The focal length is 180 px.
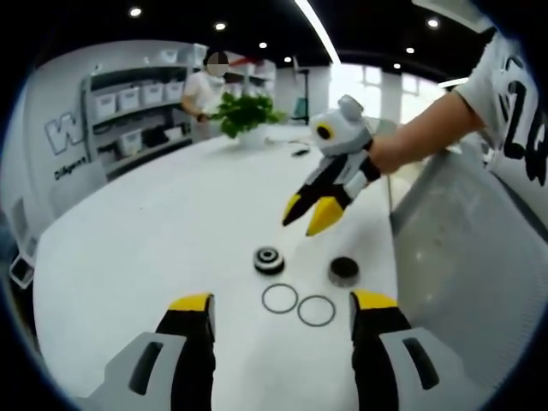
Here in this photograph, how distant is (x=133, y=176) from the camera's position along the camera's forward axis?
0.667 meters

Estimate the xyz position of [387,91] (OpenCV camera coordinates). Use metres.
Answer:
(2.771, -3.049, 3.324)

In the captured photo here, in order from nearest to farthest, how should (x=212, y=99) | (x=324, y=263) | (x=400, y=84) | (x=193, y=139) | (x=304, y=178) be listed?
(x=324, y=263)
(x=304, y=178)
(x=212, y=99)
(x=193, y=139)
(x=400, y=84)

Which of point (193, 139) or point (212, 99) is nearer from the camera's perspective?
point (212, 99)

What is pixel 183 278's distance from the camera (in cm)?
22.2

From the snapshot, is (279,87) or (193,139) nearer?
(193,139)

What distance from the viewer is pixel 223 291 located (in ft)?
0.689

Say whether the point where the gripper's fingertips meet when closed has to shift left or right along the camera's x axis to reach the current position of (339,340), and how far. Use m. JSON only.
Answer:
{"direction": "right", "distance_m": 0.061}

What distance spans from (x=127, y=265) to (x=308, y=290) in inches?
12.10

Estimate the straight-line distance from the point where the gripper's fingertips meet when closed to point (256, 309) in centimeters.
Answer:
9.9

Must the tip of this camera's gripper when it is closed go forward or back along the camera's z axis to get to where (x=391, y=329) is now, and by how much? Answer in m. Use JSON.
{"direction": "back", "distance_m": 0.057}

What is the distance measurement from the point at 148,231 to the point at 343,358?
40.4cm

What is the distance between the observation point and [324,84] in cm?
387.7

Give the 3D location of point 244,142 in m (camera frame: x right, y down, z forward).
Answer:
(-0.177, -0.342, 0.869)

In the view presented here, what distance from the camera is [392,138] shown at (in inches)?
9.22

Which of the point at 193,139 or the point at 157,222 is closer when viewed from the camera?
the point at 157,222

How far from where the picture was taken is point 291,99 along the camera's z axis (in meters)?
4.223

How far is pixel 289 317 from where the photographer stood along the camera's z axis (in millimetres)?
181

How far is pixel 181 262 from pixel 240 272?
0.100m

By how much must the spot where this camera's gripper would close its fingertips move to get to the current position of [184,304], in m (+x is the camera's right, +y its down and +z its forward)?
(-0.057, -0.006, -0.034)

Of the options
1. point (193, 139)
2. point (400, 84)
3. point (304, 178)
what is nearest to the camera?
point (304, 178)

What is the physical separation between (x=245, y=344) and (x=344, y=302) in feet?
0.412

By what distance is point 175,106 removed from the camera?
201.9 cm

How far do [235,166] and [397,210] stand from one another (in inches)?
21.27

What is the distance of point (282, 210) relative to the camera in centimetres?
37.4

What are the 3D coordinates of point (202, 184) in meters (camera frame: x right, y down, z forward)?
(-0.232, -0.077, 0.512)

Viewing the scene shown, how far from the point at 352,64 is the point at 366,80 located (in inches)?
23.05
